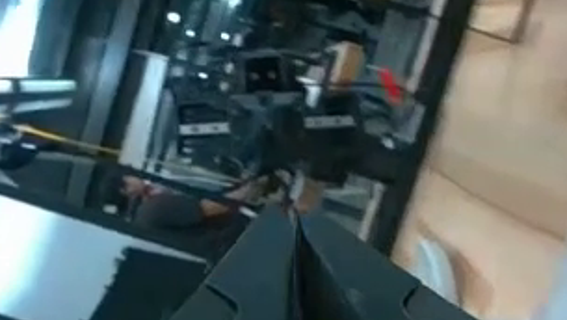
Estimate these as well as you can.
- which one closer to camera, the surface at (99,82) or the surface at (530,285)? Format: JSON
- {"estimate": "surface at (530,285)"}
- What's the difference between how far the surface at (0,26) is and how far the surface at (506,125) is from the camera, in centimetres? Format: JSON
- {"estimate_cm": 308.1}
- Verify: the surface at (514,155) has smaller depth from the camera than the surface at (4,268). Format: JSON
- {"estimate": true}
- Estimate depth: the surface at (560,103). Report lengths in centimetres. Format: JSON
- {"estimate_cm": 47.3}
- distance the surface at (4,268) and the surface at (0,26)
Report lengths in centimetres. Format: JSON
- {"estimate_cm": 174.6}
